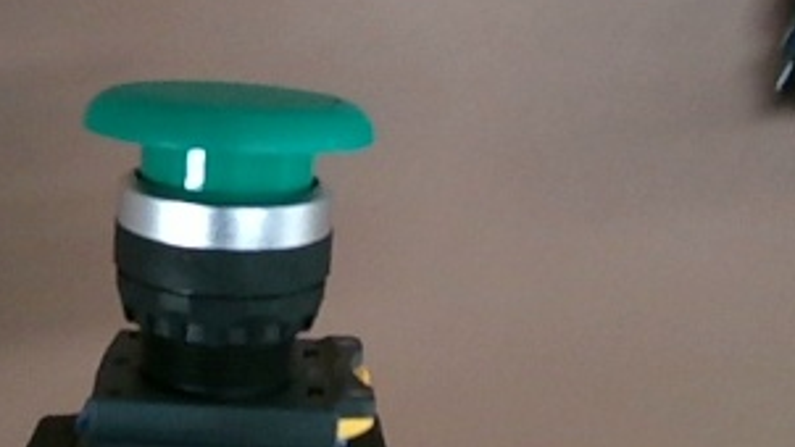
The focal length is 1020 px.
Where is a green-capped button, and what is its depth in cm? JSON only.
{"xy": [219, 143], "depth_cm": 13.1}
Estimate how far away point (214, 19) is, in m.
0.298
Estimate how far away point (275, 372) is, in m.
0.139
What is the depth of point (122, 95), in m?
0.143
